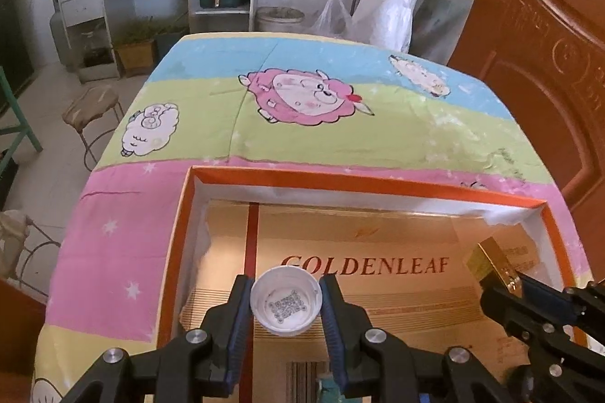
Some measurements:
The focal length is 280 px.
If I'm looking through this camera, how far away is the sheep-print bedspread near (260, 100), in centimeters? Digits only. 25.0
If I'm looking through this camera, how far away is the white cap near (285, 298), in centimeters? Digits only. 11.4
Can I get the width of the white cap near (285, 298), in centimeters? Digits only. 2.9
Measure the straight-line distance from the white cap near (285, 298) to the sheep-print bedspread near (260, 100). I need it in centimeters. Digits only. 19.7
